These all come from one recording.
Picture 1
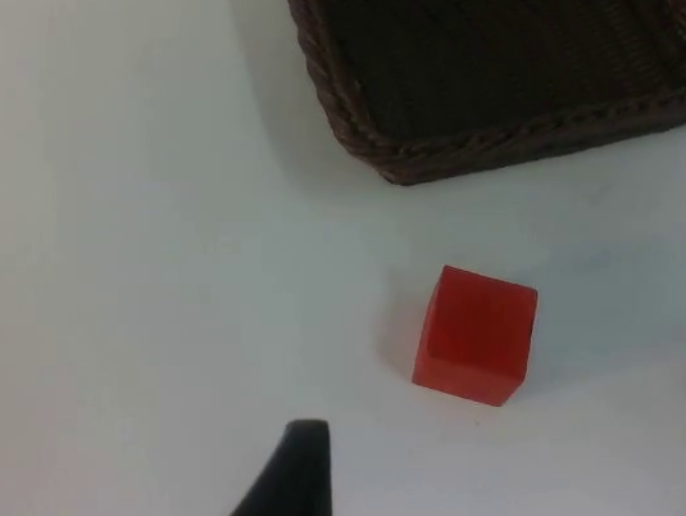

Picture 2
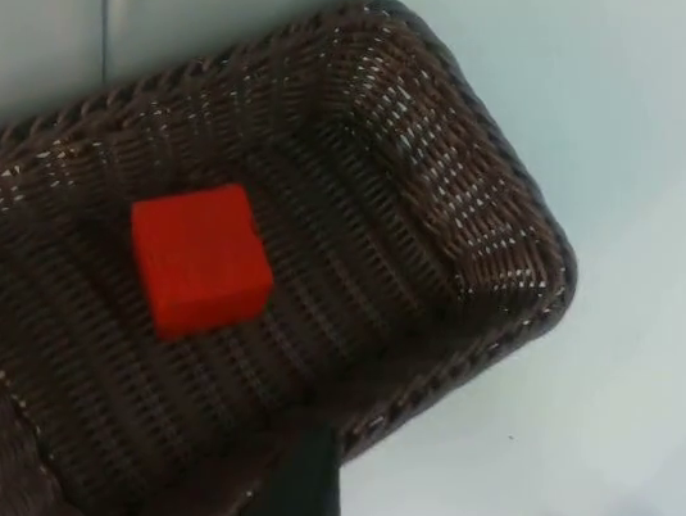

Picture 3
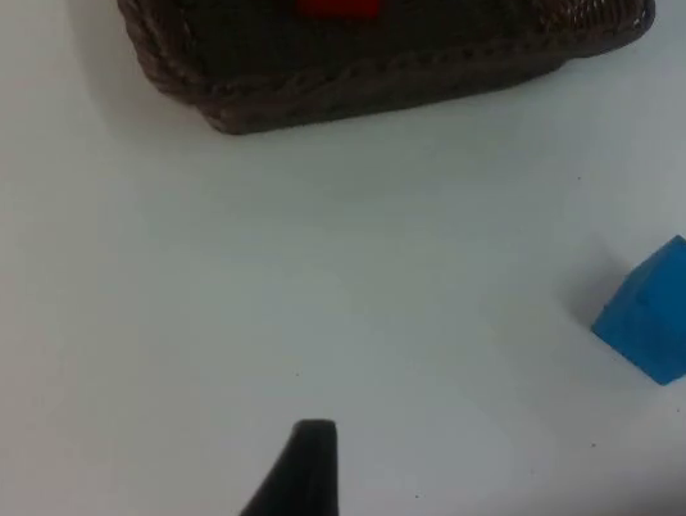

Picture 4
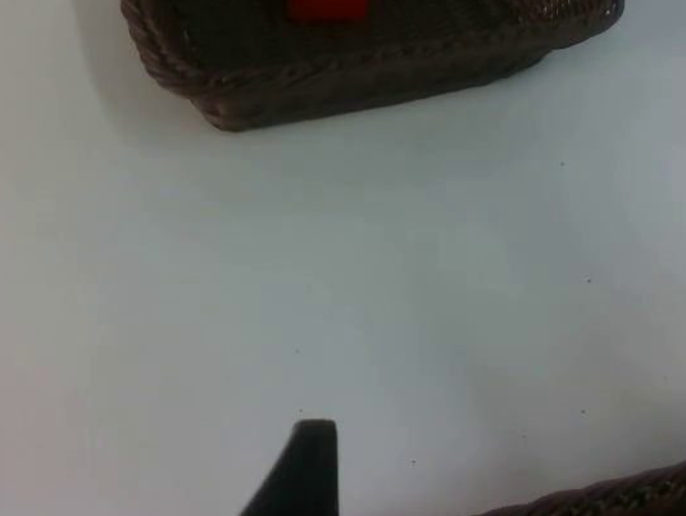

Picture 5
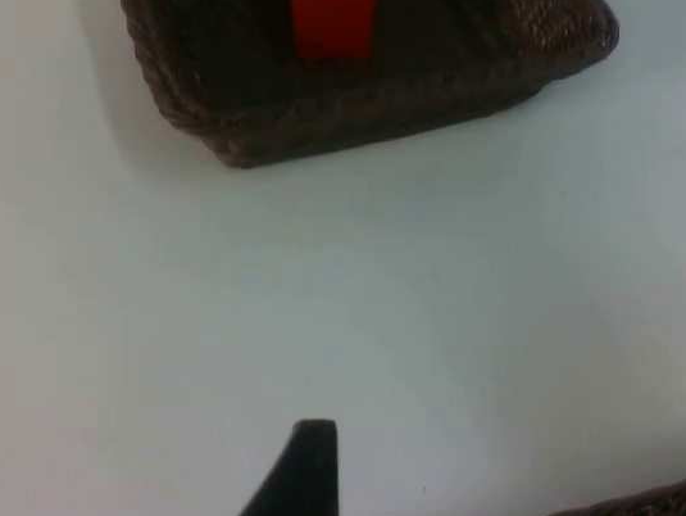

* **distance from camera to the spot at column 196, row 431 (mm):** 410
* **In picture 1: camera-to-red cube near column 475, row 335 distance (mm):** 379
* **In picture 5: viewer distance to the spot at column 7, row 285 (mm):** 443
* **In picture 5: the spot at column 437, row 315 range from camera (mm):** 460
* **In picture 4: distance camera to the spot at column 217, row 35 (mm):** 497
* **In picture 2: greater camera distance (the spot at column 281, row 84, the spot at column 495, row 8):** spot at column 495, row 8
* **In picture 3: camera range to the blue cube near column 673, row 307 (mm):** 392
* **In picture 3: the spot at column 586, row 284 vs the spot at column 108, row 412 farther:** spot at column 586, row 284
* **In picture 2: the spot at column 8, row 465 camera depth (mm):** 318
